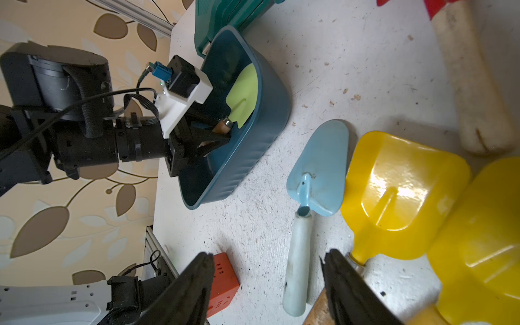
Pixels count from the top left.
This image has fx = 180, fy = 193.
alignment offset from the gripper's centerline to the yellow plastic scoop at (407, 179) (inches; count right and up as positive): 4, 1
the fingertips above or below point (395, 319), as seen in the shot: above
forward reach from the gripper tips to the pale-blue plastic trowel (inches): 3
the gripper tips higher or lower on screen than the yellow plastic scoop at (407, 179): lower
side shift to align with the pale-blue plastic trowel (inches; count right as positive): 2
